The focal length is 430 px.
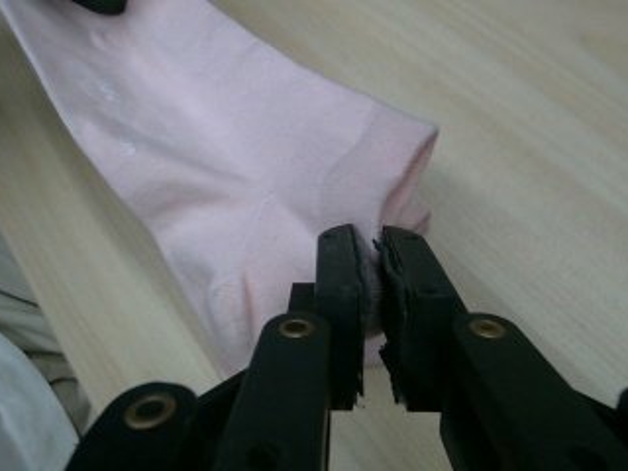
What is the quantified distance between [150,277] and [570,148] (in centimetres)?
17.5

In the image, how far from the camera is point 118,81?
15.1 cm

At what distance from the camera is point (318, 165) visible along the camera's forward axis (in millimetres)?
111

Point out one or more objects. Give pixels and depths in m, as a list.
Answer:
- sock (230, 167): 0.123 m

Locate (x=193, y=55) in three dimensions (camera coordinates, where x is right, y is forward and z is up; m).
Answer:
(-0.041, 0.146, 0.061)

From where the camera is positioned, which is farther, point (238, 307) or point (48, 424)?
point (48, 424)

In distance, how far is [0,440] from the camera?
0.219 m

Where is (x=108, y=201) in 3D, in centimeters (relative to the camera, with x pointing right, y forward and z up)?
(-9.2, 19.6, 1.6)

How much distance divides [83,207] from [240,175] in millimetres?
115

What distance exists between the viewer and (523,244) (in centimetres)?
15.1

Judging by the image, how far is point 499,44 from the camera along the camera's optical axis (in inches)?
7.13

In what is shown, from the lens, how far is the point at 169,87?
0.145 metres

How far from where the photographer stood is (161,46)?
0.507 feet

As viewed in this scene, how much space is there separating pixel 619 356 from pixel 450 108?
0.359 ft

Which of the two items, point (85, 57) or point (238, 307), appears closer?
point (238, 307)

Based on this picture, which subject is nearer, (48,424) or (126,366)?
(126,366)

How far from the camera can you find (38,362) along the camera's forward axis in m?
0.244

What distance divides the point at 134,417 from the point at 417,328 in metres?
0.045
